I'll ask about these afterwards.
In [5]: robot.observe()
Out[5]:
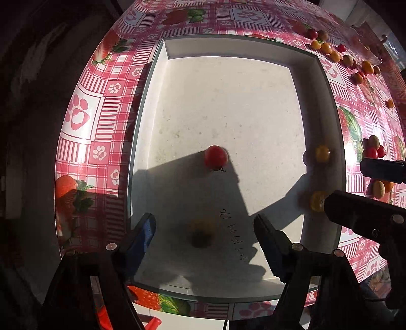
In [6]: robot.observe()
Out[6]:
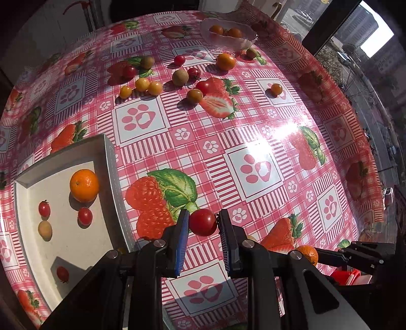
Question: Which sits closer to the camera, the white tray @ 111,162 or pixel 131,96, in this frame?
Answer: The white tray @ 111,162

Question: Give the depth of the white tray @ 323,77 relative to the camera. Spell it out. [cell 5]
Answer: Thirteen centimetres

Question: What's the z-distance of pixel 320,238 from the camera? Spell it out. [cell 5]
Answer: Fourteen centimetres

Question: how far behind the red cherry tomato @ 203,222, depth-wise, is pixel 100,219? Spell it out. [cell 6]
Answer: Four centimetres

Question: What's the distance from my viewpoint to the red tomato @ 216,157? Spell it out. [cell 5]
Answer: Fourteen centimetres

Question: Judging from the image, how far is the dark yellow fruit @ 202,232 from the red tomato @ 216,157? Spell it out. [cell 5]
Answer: Eight centimetres

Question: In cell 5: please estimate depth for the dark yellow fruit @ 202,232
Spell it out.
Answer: Fifteen centimetres

